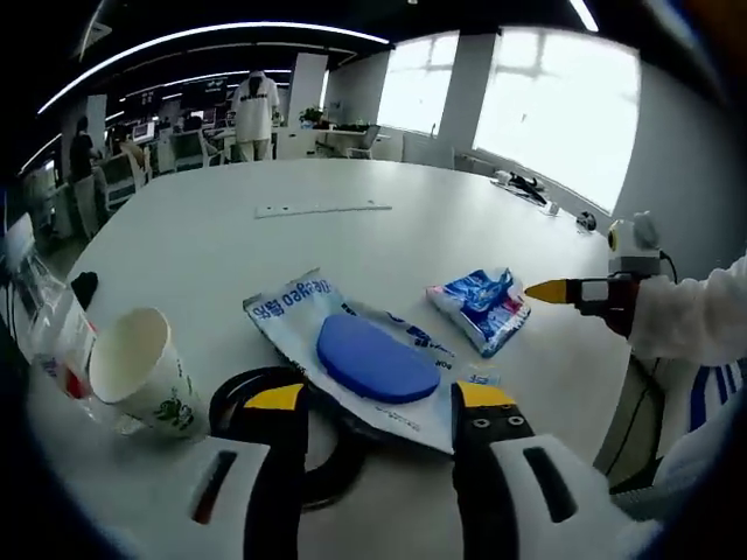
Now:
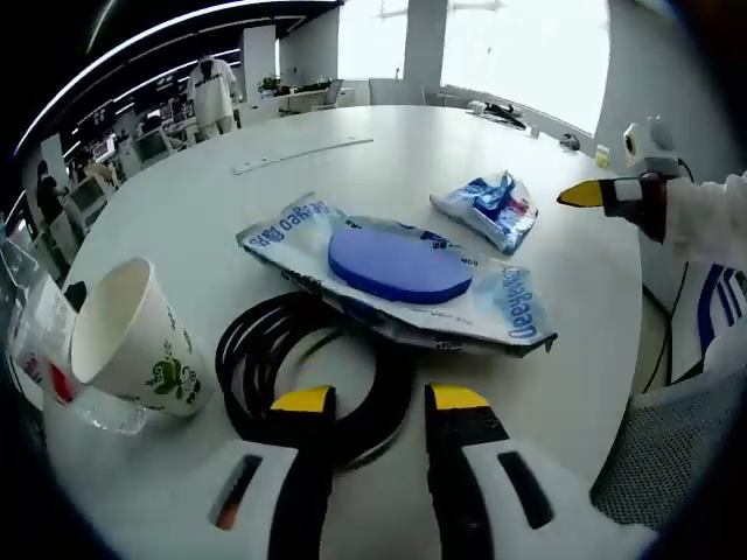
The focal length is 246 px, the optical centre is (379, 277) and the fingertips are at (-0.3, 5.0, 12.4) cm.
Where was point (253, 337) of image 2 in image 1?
[243, 397]
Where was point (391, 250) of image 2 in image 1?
[374, 344]
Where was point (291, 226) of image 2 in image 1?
[292, 302]
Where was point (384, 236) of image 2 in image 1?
[373, 326]
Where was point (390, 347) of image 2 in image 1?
[350, 432]
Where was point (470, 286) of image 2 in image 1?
[436, 390]
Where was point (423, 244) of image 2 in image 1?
[406, 339]
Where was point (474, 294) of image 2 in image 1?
[437, 398]
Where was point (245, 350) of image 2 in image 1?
[235, 404]
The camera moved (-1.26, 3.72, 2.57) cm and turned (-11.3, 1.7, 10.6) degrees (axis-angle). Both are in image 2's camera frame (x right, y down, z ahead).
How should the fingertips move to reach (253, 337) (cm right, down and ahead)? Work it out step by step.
In image 1: (243, 397)
Lens distortion: too large to triangulate
Depth ≈ 13.7 cm
Right of the camera ≈ -7.9 cm
Down from the camera ≈ 3.8 cm
From the fingertips = (right, down, depth) - fingertips = (-7.9, 3.8, 13.7) - (-0.3, 5.0, 12.4) = (-7.6, -1.2, 1.3) cm
If I closed now, would that point be between the fingertips? no
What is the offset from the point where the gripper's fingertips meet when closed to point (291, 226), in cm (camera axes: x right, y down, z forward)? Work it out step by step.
In image 1: (292, 302)
Lens distortion: too large to triangulate
Depth ≈ 18.7 cm
Right of the camera ≈ -7.1 cm
Down from the camera ≈ -4.1 cm
From the fingertips = (right, down, depth) - fingertips = (-7.1, -4.1, 18.7) - (-0.3, 5.0, 12.4) = (-6.8, -9.1, 6.3) cm
If I closed now, would that point be between the fingertips? no
